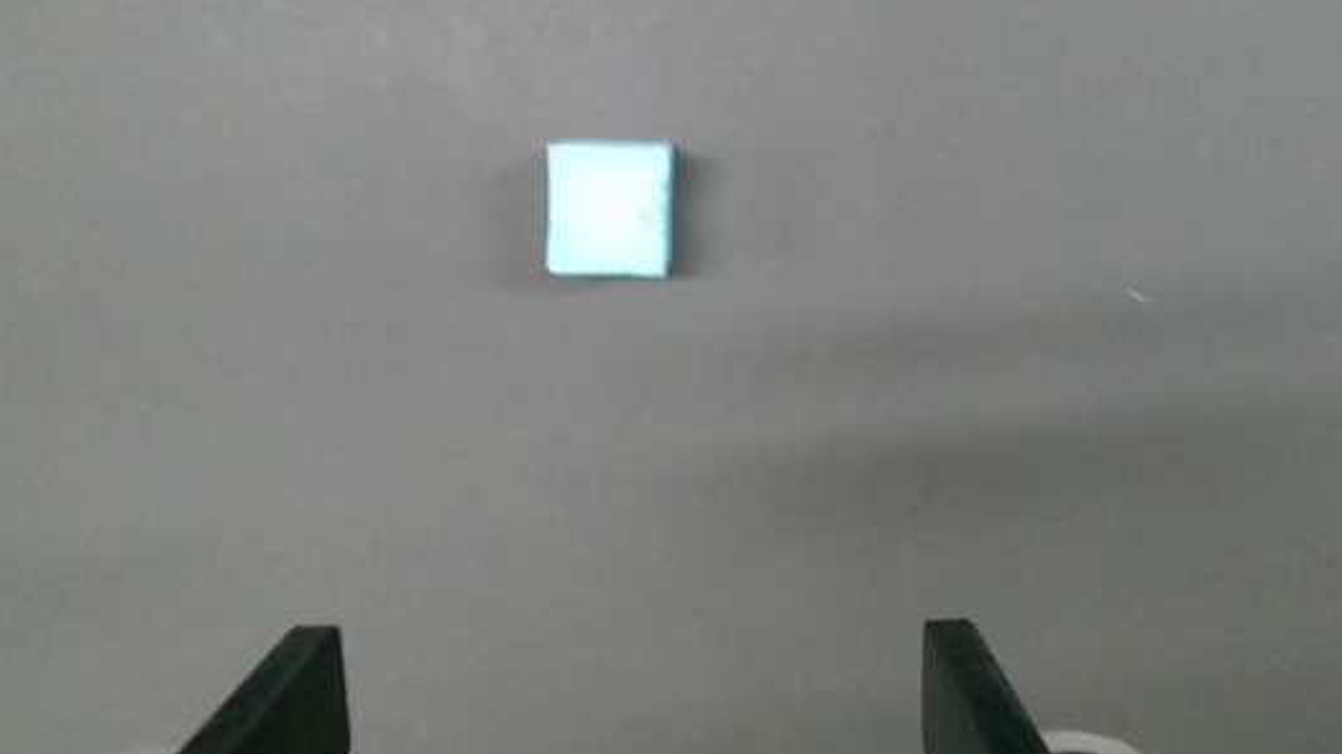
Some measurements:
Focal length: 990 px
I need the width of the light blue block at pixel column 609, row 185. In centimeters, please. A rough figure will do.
6cm.
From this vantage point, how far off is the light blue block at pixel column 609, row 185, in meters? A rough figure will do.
0.50m.
